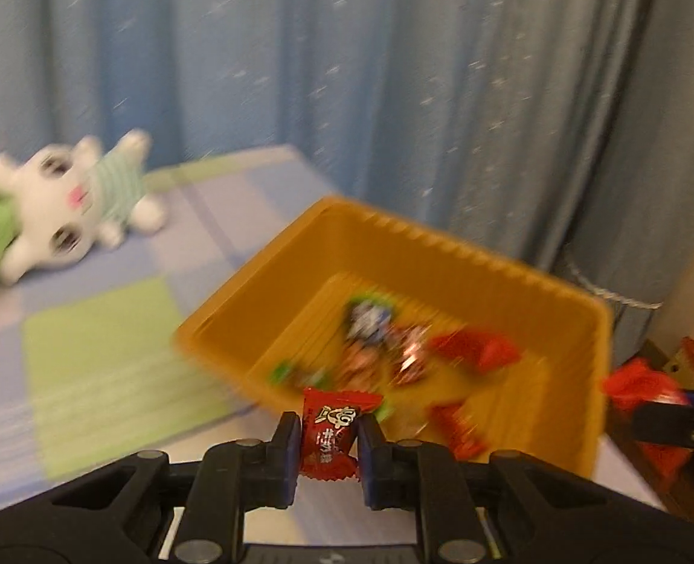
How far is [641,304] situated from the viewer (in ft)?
3.650

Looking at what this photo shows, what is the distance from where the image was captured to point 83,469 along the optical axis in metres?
0.251

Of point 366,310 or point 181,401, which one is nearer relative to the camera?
point 181,401

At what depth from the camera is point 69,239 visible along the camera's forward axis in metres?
0.382

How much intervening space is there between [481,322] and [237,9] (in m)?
0.518

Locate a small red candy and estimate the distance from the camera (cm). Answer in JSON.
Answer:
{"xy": [334, 436], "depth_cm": 14.6}

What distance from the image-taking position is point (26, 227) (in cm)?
35.6

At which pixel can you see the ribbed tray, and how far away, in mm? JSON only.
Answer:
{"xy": [578, 390], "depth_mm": 287}

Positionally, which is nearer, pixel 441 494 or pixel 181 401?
pixel 441 494

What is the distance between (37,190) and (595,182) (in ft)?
4.013

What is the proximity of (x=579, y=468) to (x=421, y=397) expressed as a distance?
0.134m

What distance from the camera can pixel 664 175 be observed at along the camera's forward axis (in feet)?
2.862

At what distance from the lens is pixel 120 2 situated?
489 mm

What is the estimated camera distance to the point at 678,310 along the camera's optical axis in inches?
49.61

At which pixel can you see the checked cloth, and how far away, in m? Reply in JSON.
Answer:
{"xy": [59, 348], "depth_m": 0.325}

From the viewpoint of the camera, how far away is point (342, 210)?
1.307 feet

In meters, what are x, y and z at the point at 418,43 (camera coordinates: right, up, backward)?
(0.129, 0.425, -0.715)

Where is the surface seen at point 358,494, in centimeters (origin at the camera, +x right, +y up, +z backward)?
(0.8, -13.7, -26.9)

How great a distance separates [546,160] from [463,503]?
117.6cm

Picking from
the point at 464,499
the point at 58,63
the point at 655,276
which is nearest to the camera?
the point at 464,499

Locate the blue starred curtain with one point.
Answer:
(282, 52)
